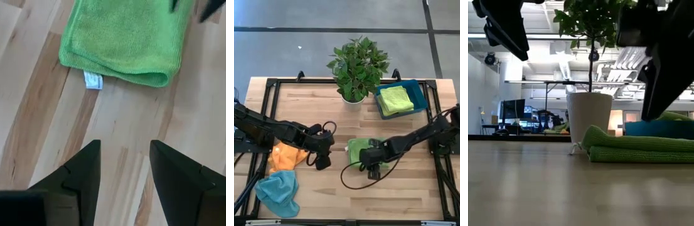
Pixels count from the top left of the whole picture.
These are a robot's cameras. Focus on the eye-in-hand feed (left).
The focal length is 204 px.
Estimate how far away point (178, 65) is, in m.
0.264
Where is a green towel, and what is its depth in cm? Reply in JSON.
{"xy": [124, 37], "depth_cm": 27.5}
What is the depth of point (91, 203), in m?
0.077
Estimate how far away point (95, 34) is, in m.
0.270
